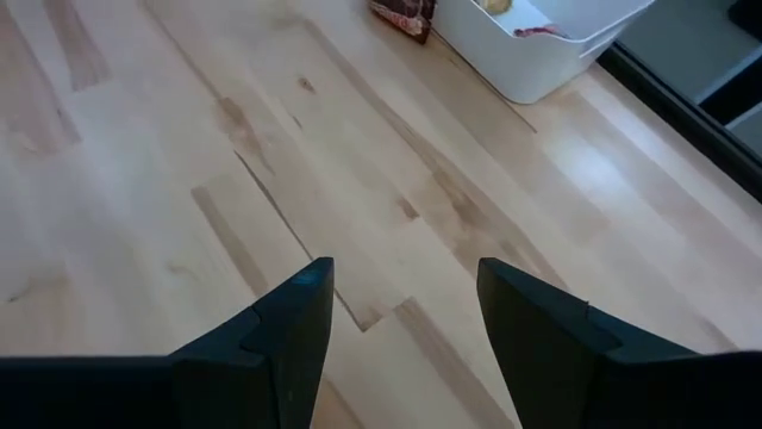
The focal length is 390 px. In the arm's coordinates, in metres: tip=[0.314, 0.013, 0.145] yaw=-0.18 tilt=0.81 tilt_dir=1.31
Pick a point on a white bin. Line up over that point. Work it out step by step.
White bin: at (528, 64)
Going straight down, the gripper lands at: (375, 349)
Gap right in the image ≈ 0.120 m
Gap up in the image ≈ 0.217 m
Image right, in the arm's axes = (cos(yaw), sin(yaw)) = (cos(-0.18), sin(-0.18)) = (0.984, -0.179)
Image up, in the arm's axes = (-sin(yaw), cos(yaw)) = (0.179, 0.984)
Move = gap right × image right + gap up × image up = 0.120 × (0.984, -0.179) + 0.217 × (0.179, 0.984) = (0.157, 0.192) m
New position = tip + move = (0.314, 0.013) + (0.157, 0.192) = (0.471, 0.205) m
Distance to move = √(0.157² + 0.192²) = 0.248 m
Lined up to begin with (within 0.02 m)? 0.248 ≥ 0.02, so no
